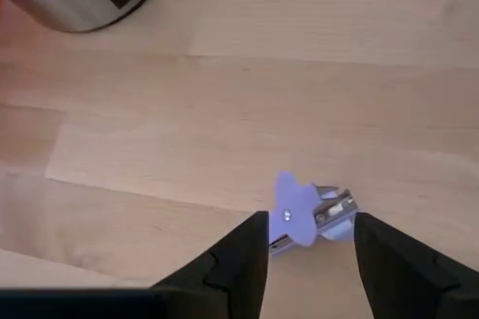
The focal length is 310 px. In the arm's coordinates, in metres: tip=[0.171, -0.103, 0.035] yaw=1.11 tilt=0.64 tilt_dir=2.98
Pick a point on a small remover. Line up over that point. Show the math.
Small remover: at (307, 217)
Where the gripper would land: (327, 234)
Error right in the image: about -0.009 m
Error up in the image: about 0.007 m
Image right, in the arm's axes = (cos(yaw), sin(yaw)) = (cos(1.11), sin(1.11)) = (0.445, 0.896)
Image up, in the arm's axes = (-sin(yaw), cos(yaw)) = (-0.896, 0.445)
Move = error right * image right + error up * image up = -0.009 * (0.445, 0.896) + 0.007 * (-0.896, 0.445) = (-0.010, -0.005) m
New position = tip + move = (0.171, -0.103) + (-0.010, -0.005) = (0.161, -0.108) m
Length of the move = sqrt((-0.010)^2 + (-0.005)^2) = 0.011 m
Lined up before moving (within 0.02 m)? 0.011 < 0.02, so yes
